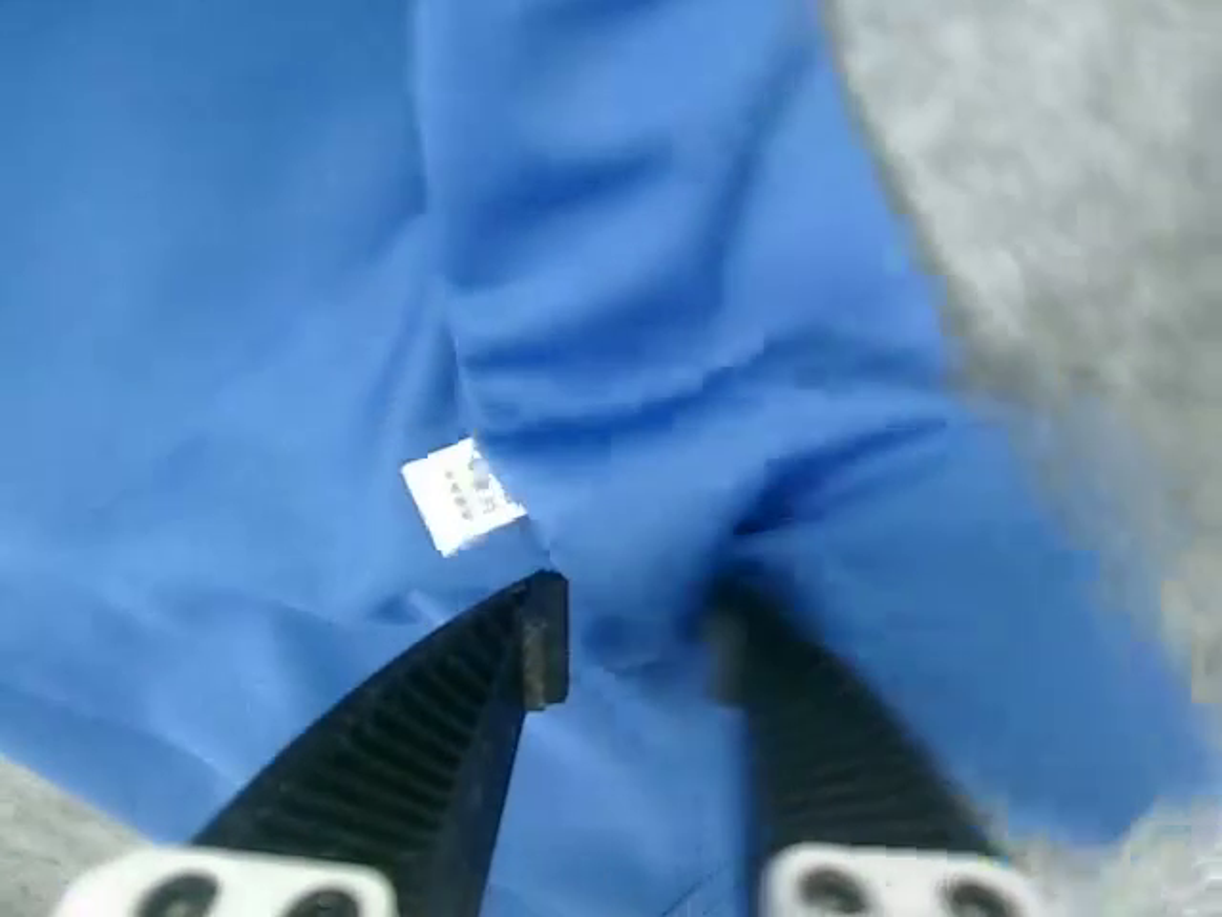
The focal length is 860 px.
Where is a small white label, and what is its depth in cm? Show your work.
Location: (461, 493)
Opposite edges: (440, 449), (484, 537)
Apparent size = √((484 − 440)² + (537 − 449)²) = 98 px
True size ≈ 1.7 cm
Distance from the camera = focal length × true size / apparent size = 860 × 1.7 / 98 = 14.9 cm
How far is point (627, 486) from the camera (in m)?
0.136
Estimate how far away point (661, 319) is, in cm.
12.8
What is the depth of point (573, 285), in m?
0.126
